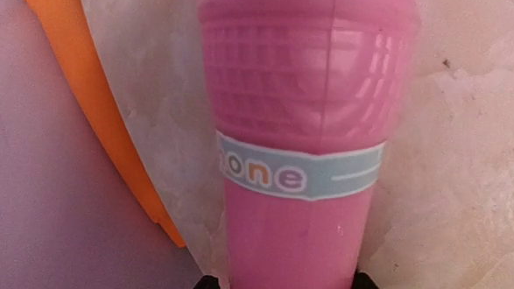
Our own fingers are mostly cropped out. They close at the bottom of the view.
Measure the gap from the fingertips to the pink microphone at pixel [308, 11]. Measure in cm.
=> 8.4 centimeters.
